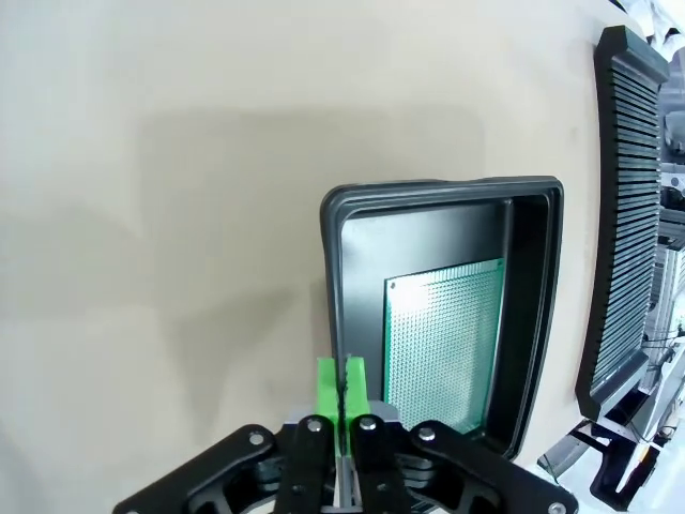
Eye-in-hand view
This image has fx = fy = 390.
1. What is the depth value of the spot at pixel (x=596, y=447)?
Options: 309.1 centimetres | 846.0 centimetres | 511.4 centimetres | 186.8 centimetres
186.8 centimetres
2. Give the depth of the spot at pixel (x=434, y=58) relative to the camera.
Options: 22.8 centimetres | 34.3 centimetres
22.8 centimetres
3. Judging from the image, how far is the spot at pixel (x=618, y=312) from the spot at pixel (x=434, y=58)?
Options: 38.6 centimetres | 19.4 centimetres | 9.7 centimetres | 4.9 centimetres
38.6 centimetres
